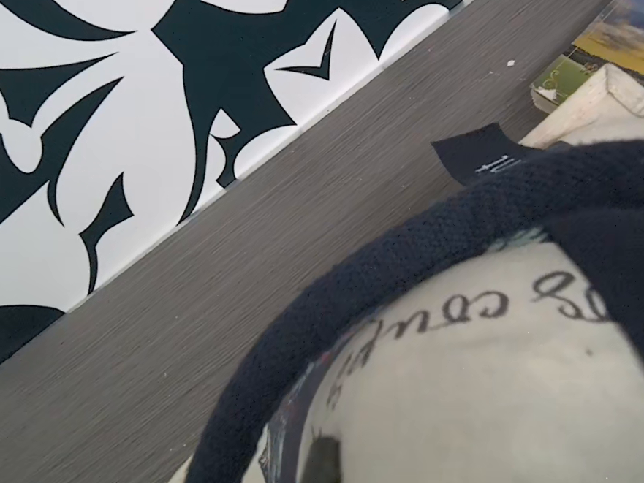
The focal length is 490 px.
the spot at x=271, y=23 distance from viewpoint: 50.2 centimetres
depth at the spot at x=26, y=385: 59.7 centimetres
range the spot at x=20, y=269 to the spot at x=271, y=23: 40.3 centimetres
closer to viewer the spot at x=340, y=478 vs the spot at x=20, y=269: the spot at x=340, y=478
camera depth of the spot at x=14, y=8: 42.1 centimetres
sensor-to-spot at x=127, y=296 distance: 58.0 centimetres
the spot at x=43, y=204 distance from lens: 55.4 centimetres
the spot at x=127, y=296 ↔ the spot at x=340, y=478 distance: 54.5 centimetres
